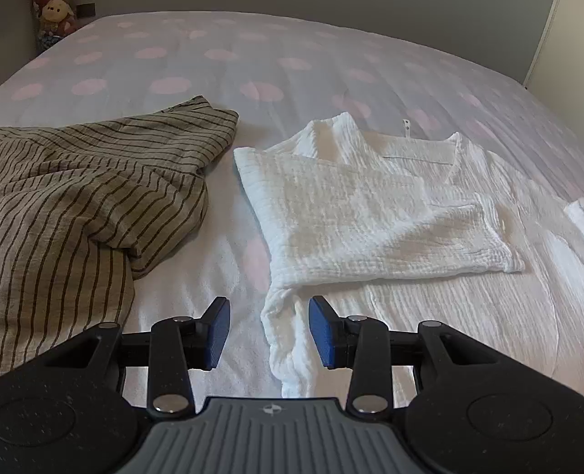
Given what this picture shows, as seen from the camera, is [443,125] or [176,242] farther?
[443,125]

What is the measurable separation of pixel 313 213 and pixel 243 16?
874 mm

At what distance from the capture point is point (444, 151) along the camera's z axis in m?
0.484

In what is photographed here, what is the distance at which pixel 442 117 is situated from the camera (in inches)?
22.91

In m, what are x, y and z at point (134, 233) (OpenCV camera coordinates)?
(-0.123, -0.002, 0.244)

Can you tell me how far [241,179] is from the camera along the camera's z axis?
35.0 cm

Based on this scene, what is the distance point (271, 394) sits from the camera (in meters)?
0.211

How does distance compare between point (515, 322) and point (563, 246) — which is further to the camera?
point (563, 246)

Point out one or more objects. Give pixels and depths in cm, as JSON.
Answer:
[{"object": "white garment", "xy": [365, 211], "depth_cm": 34.8}, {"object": "striped tan garment", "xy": [41, 202], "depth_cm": 20.8}, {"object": "bed", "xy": [315, 56], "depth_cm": 68.2}]

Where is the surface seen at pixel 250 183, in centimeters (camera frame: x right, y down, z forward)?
(-4.0, -5.2, 32.3)

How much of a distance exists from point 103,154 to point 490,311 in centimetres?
43.4

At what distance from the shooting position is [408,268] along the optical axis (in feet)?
0.979

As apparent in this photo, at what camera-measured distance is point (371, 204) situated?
1.172 feet

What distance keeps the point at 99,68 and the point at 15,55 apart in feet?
4.247

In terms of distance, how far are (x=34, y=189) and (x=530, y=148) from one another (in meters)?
0.862

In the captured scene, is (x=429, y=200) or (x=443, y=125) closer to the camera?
(x=429, y=200)

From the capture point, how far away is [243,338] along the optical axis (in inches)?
9.29

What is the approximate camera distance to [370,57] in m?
0.757
